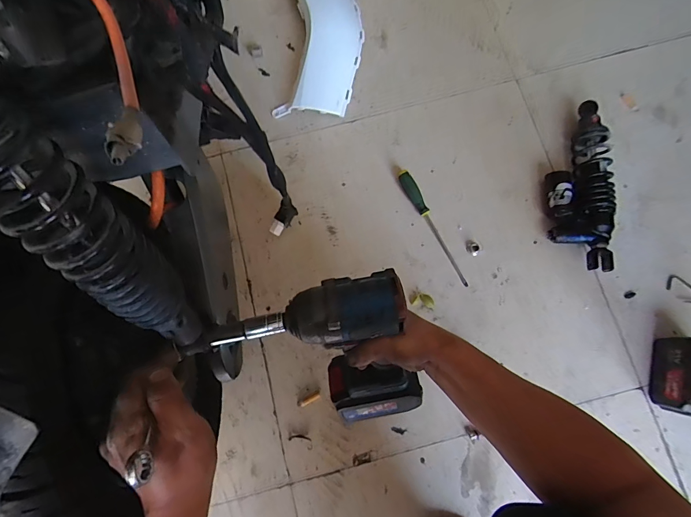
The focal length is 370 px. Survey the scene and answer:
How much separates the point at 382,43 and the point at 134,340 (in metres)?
0.701

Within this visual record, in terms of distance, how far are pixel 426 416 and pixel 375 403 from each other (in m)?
0.165

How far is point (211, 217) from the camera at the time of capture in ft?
1.359

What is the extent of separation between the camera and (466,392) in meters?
0.397

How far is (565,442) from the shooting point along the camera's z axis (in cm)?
36.1

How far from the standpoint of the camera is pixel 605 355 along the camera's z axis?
24.55 inches

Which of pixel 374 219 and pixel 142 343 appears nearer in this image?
pixel 142 343

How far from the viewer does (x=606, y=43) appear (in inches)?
28.29

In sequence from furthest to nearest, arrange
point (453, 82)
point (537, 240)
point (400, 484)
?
point (453, 82), point (537, 240), point (400, 484)

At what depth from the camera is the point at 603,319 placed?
2.075ft

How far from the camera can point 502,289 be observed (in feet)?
2.110

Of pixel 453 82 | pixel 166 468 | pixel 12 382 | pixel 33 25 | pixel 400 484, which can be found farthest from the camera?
pixel 453 82

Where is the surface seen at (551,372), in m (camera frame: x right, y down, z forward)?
(0.351, 0.195, 0.633)

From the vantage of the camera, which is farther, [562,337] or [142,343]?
[562,337]

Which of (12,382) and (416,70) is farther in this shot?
(416,70)

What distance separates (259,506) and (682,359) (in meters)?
0.689

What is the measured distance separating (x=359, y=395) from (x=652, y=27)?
0.739 m

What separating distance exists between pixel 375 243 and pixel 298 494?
431 mm

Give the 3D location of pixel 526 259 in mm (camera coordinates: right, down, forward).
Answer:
(314, 3, 642)

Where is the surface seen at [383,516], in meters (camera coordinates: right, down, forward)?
(0.060, 0.405, 0.582)

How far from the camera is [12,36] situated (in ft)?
0.506

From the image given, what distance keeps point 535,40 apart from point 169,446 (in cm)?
87.2

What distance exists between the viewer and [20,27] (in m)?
0.155
